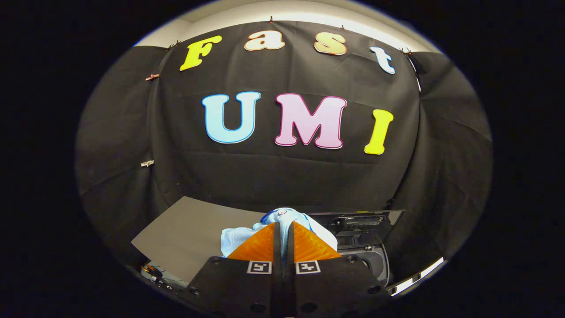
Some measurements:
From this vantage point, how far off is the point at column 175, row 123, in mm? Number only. 699
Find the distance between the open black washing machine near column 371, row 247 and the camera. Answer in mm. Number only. 409
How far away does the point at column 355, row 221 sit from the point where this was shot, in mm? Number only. 368
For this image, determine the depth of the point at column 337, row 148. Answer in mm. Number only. 752
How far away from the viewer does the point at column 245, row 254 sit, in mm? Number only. 79
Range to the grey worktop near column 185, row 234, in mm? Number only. 426
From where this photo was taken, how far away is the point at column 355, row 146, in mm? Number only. 743
